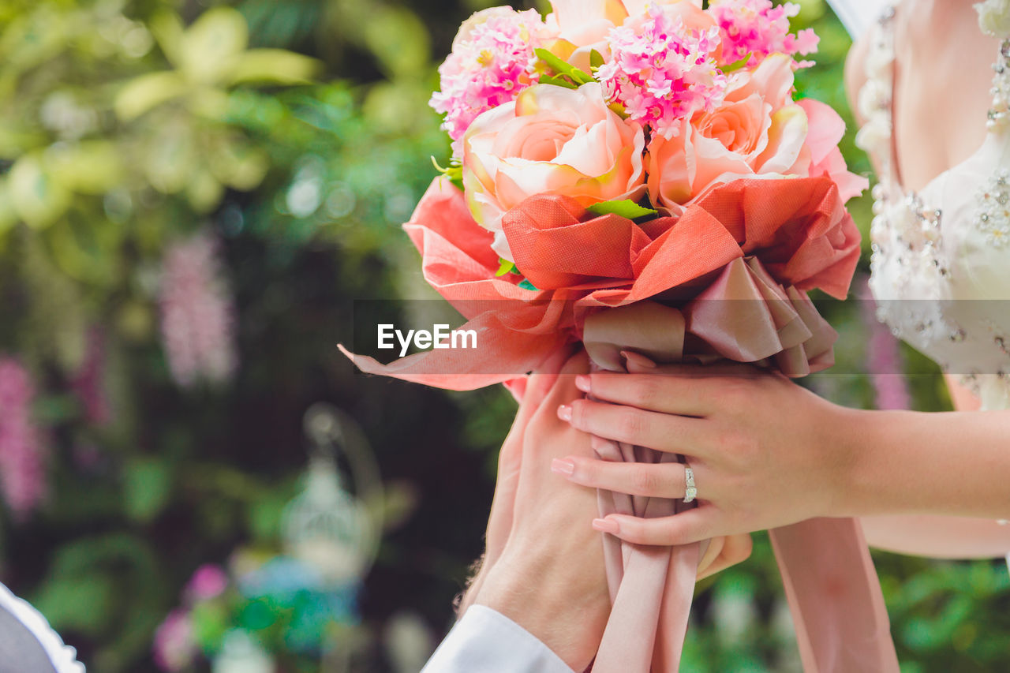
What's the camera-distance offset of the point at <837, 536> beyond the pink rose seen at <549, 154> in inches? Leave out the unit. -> 3.4
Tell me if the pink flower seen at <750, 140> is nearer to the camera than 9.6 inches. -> no
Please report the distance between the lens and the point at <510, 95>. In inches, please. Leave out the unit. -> 20.6
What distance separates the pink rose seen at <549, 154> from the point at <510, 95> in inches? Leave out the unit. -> 1.8
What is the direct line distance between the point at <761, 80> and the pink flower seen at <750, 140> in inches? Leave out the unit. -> 1.5
